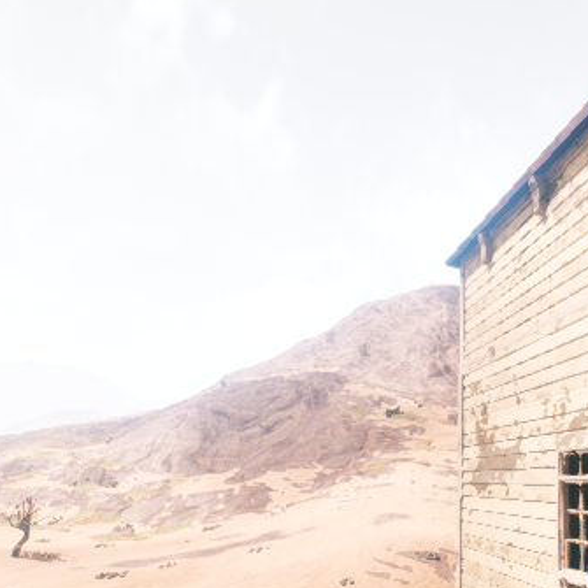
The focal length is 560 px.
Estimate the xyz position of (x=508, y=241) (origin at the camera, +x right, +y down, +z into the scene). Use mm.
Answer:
(3348, -752, 8848)

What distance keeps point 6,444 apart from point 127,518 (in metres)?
33.5

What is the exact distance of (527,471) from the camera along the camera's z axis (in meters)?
7.12

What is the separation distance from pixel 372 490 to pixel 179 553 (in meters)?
8.08

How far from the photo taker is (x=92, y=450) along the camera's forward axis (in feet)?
147

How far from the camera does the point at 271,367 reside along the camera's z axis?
5391 cm

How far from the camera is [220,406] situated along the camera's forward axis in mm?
39407

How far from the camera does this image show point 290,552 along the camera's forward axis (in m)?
15.0

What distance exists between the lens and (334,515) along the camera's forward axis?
18662mm

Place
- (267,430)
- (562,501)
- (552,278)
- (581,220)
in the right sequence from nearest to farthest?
(562,501) < (581,220) < (552,278) < (267,430)

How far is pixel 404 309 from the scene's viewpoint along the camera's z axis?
54.3 m

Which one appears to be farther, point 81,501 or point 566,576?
point 81,501

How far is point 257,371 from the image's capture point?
180ft

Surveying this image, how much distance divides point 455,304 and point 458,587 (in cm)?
4869

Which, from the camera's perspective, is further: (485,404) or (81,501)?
(81,501)

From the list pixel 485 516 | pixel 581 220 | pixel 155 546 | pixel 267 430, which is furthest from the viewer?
pixel 267 430

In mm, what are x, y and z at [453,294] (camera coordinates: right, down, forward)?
(16488, 365, 57665)

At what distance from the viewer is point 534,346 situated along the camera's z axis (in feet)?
24.5

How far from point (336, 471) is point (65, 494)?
1608cm

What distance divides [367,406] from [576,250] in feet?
95.4

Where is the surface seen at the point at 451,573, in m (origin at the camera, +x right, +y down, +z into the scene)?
(4.24, 7.47, 13.70)

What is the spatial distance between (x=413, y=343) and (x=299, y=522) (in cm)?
3103

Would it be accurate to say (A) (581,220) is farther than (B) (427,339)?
No
